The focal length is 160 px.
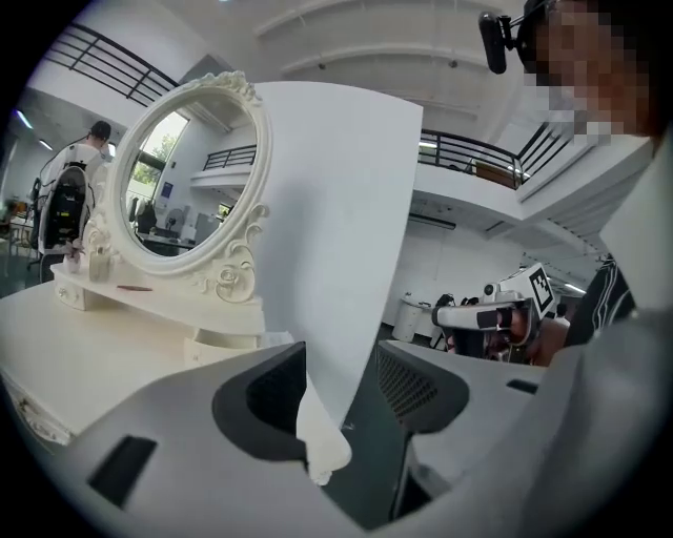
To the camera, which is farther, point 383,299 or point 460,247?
point 460,247

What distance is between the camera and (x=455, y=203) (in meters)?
1.993

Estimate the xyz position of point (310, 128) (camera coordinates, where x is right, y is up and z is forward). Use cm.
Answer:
(-17.3, 87.0, 79.7)

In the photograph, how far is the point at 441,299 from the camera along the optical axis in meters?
2.800

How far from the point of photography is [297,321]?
2.337ft

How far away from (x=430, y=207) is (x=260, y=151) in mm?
3146

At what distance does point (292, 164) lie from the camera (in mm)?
801

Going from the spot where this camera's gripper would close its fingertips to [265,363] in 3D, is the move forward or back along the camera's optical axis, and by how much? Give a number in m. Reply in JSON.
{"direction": "back", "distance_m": 0.035}

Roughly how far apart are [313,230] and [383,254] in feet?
1.093

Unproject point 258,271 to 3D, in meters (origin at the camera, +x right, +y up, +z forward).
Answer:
(-0.436, -0.022, 0.806)

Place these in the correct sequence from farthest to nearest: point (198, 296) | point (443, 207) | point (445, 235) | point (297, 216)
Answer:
point (445, 235) > point (443, 207) > point (297, 216) > point (198, 296)

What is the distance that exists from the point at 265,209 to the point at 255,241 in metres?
0.102

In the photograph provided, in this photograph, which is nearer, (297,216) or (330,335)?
(330,335)

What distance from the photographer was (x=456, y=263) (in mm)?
2876

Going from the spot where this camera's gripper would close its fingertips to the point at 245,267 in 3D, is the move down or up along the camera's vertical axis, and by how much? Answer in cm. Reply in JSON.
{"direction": "up", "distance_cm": 5.4}

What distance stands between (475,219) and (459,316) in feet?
11.896

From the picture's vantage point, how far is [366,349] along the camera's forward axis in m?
0.610

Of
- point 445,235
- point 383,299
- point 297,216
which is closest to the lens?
point 383,299

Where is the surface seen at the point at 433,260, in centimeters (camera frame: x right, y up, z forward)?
(198.4, 15.5, 301.4)

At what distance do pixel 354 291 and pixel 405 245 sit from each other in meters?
2.933

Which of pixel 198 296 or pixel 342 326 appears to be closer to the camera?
pixel 198 296

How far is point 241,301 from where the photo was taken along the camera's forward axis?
436 millimetres

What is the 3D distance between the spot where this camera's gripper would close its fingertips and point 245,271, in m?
0.438

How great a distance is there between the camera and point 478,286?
2.710 meters

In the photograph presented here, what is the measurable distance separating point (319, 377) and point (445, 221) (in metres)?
3.336

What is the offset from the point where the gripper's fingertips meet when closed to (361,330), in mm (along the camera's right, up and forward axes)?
(85, -206, 512)

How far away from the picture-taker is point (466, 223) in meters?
2.821
